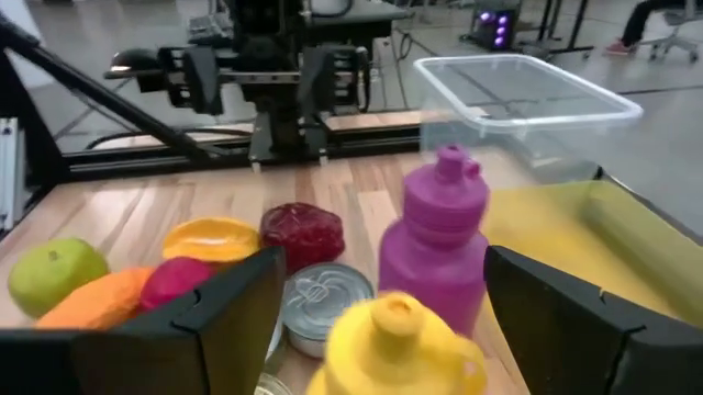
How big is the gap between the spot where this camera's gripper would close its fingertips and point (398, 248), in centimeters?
11.5

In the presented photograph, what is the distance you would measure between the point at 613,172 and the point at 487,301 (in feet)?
7.571

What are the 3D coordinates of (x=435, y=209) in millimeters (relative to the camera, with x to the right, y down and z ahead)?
(44, 6, 188)

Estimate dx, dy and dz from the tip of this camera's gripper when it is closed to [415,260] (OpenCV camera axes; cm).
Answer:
(2.7, 1.8, 10.3)

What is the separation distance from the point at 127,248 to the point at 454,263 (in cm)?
39.3

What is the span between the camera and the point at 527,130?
34.6 cm

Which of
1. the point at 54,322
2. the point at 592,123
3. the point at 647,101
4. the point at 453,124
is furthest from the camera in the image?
the point at 647,101

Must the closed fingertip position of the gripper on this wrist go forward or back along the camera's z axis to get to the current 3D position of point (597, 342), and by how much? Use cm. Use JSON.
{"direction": "back", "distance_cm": 4.5}

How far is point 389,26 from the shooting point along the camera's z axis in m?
1.035

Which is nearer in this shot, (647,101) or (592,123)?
(592,123)

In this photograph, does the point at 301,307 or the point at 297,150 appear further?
the point at 297,150

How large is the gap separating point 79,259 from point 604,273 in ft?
1.714

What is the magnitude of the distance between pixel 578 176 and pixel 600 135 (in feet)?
0.196

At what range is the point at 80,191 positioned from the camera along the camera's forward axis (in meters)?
0.531

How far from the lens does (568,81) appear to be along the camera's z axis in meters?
0.461

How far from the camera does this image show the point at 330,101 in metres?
0.342

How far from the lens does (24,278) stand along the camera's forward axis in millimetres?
309

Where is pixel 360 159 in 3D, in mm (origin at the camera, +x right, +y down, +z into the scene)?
(15, -64, 596)

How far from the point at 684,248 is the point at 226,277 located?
16.31 inches

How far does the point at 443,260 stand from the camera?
8.24 inches

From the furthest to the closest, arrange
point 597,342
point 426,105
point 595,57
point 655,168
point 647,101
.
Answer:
1. point 595,57
2. point 647,101
3. point 655,168
4. point 426,105
5. point 597,342

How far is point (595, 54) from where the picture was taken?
4.278 m

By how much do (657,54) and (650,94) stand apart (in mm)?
1579

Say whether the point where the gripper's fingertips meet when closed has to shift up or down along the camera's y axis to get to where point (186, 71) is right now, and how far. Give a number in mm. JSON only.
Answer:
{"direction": "up", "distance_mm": 132}

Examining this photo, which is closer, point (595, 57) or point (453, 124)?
point (453, 124)

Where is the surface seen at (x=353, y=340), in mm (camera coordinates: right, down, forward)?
(1, 48, 122)

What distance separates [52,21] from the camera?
15.323ft
